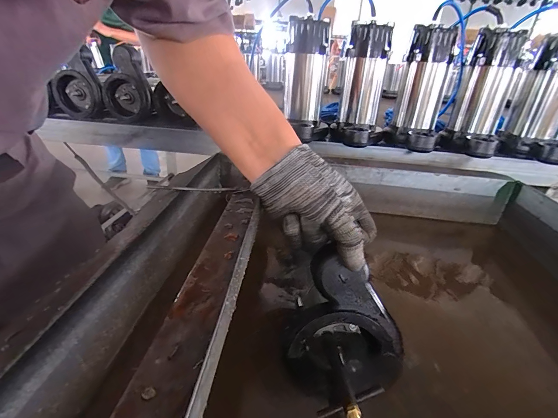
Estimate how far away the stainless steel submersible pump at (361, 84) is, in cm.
61.2
